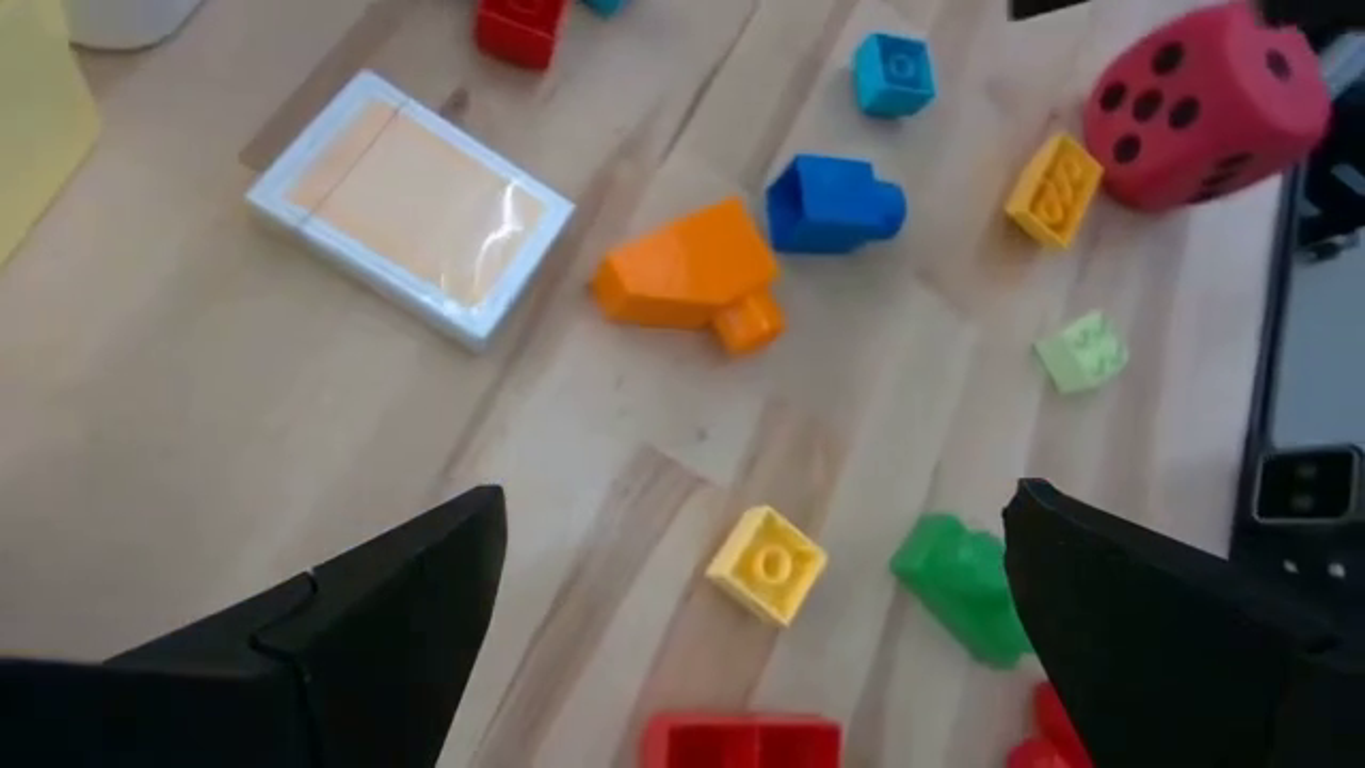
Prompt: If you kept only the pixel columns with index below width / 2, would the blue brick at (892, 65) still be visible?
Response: no

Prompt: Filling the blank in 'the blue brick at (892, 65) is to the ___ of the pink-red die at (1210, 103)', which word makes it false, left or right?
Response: right

